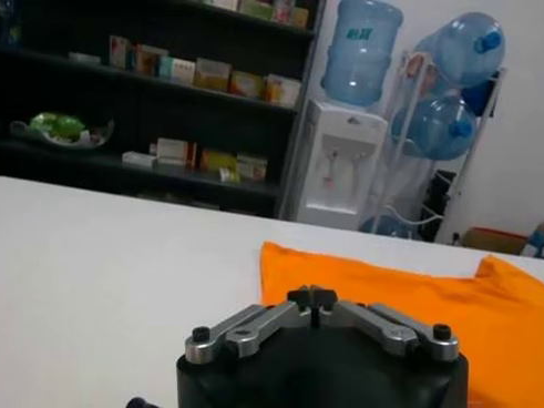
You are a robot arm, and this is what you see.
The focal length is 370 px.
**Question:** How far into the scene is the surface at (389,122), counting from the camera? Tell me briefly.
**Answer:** The surface at (389,122) sits about 1.8 m away.

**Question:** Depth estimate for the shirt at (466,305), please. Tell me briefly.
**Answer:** That's 0.5 m.

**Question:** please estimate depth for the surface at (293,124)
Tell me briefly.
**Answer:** Close to 1.7 m.

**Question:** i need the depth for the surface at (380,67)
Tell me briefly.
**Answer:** Somewhere near 1.5 m.

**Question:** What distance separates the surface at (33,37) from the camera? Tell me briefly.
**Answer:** I'd estimate 1.7 m.

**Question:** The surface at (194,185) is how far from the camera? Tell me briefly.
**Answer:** That's 1.9 m.

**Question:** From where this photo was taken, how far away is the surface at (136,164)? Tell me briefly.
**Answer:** About 1.6 m from the camera.

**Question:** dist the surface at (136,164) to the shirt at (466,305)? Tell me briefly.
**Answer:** Around 1.5 m.

